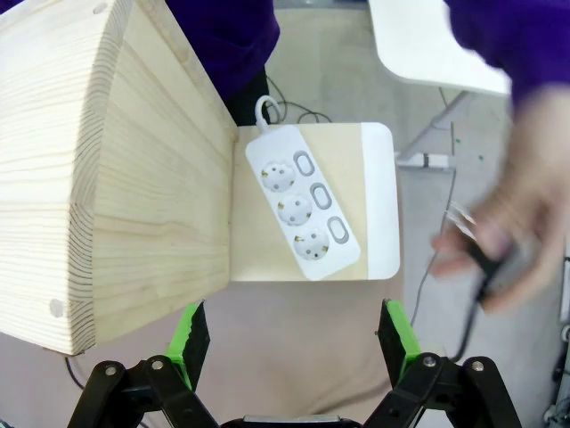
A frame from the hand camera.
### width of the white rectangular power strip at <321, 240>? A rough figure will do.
The white rectangular power strip at <321, 240>: about 7 centimetres.

